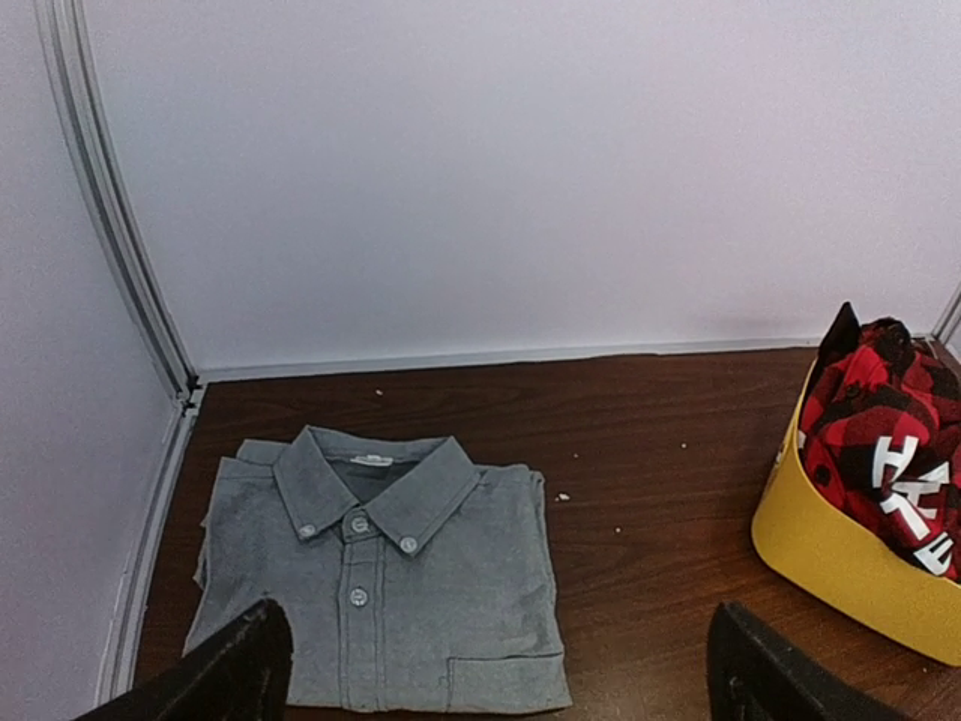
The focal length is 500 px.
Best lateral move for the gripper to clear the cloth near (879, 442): left.
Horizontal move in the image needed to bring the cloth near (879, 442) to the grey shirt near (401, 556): left.
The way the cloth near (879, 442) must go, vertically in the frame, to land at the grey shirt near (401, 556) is down.
